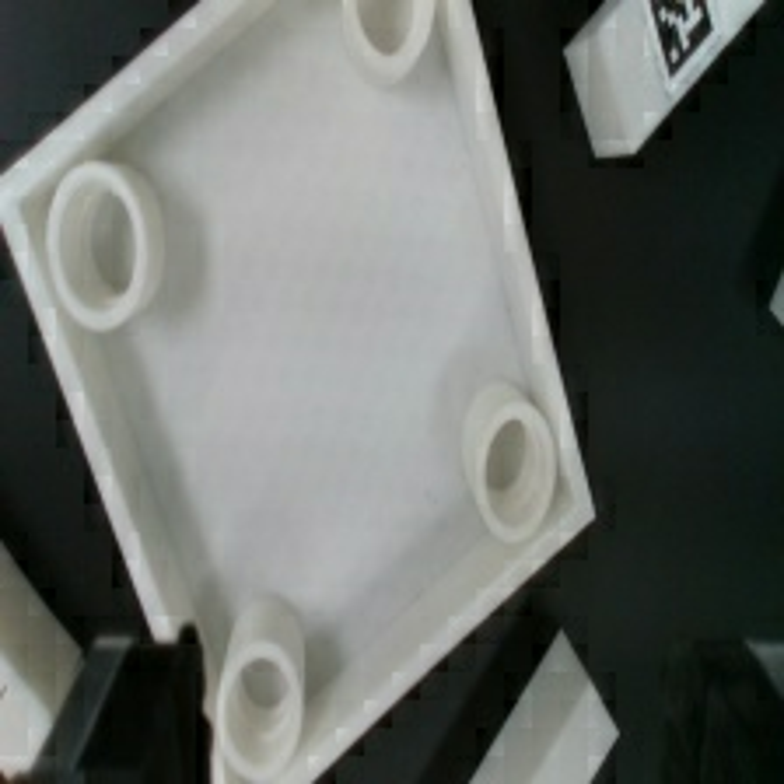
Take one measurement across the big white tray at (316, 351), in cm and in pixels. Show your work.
True size ≈ 17.0 cm
Edge pixels: (85, 454), (538, 287)
Size in pixels = √((538 − 85)² + (454 − 287)²) = 483 px
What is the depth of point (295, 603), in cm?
24.1
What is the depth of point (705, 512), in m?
0.27
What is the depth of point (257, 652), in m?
0.21
